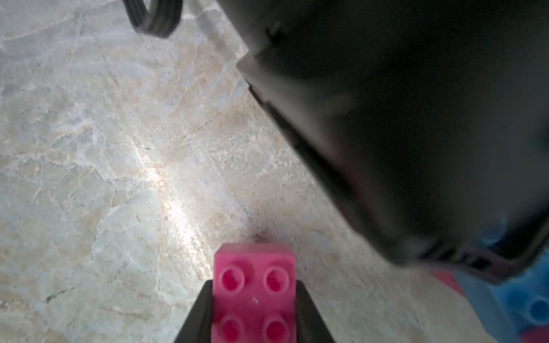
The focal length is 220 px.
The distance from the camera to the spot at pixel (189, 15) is 12 centimetres.
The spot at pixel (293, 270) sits 9 centimetres from the camera.
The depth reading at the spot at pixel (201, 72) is 12 centimetres.
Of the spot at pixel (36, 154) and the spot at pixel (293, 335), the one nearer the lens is the spot at pixel (293, 335).
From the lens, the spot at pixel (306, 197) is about 12 centimetres away.
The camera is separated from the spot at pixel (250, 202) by 12 centimetres.
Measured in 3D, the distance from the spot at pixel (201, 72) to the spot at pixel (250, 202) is 7 centimetres.
